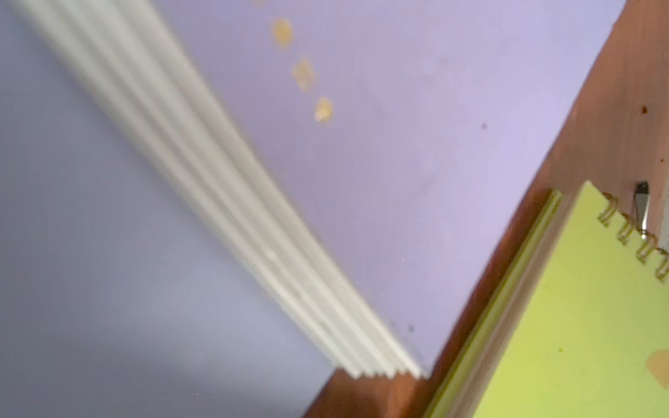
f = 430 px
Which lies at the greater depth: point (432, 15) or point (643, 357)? point (643, 357)
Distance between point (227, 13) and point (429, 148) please approx. 0.042 m
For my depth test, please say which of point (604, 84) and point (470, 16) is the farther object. point (604, 84)
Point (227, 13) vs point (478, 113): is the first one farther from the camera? no
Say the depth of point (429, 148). approx. 0.078 m
